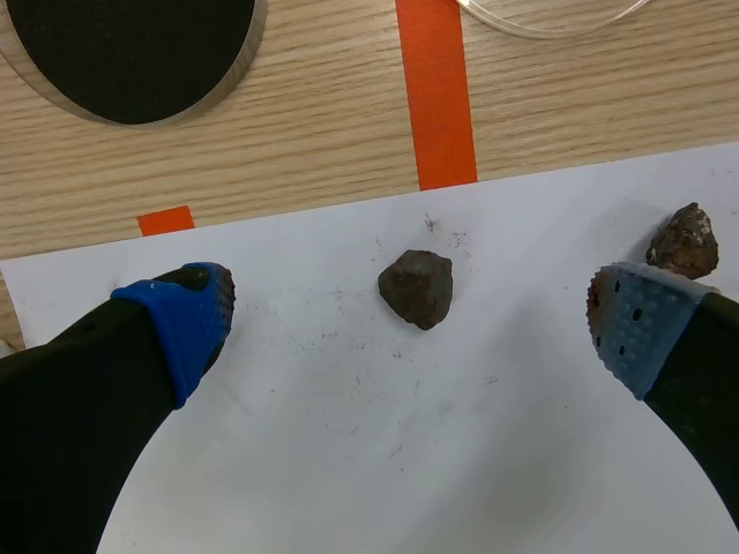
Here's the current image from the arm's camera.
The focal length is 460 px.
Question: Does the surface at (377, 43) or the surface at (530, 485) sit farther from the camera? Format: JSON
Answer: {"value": "surface at (530, 485)"}

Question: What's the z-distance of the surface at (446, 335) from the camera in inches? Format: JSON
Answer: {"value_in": 6.7}

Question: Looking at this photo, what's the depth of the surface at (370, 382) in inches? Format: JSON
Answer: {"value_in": 6.9}

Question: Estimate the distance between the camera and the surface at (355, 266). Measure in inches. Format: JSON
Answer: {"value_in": 6.5}

